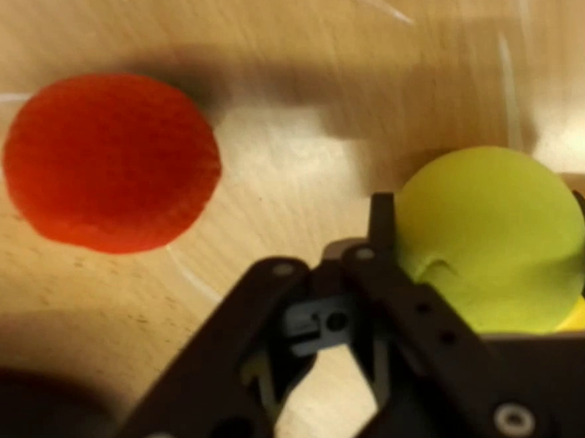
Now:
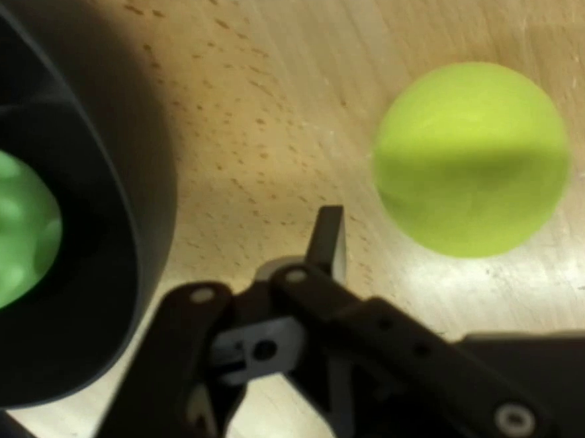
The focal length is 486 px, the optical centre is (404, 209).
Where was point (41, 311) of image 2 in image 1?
out of view
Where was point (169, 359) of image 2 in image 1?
on the gripper
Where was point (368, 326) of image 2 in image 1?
on the gripper
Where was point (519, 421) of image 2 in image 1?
on the gripper
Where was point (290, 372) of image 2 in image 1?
on the gripper
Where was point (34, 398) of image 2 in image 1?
out of view
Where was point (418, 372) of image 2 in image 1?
on the gripper
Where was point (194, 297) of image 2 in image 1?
on the gripper
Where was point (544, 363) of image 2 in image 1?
on the gripper
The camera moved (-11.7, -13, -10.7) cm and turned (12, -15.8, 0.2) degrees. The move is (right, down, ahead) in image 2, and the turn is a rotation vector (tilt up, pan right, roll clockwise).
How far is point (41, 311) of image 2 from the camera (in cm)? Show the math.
Same point in image 1: out of view, so can't triangulate
Depth by eye ≈ 18.6 cm
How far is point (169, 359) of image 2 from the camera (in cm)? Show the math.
Same point in image 1: it moves with the camera, so can't triangulate
Depth by eye ≈ 8.4 cm
